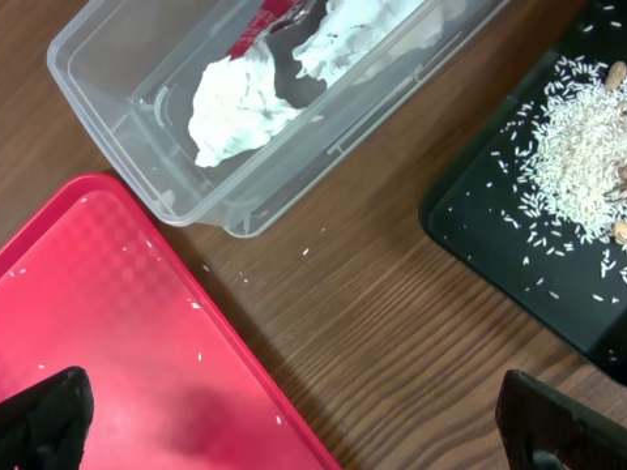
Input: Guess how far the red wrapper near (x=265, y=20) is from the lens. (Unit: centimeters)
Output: 32.9 cm
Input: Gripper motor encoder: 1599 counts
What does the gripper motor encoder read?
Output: 1599 counts
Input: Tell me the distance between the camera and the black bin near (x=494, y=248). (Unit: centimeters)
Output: 32.6 cm
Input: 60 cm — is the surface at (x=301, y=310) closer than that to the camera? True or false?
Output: True
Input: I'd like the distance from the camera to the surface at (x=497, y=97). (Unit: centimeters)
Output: 34.1 cm
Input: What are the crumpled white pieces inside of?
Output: A clear plastic container
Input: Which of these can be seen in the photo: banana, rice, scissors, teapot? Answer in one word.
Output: Rice
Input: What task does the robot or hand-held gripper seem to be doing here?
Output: It seems to be sorting or clearing up small items among the trays and the container on the table.
